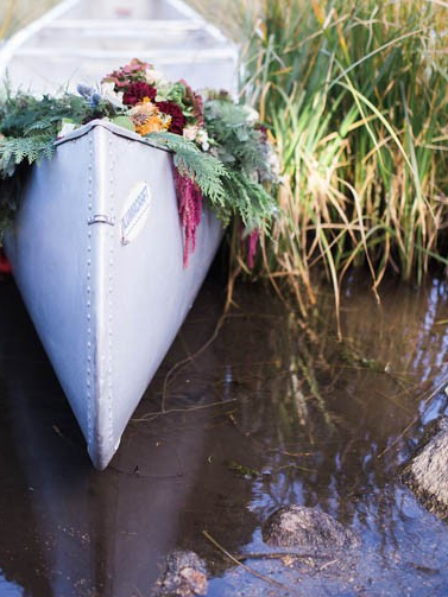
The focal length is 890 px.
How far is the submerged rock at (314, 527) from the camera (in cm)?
260.9
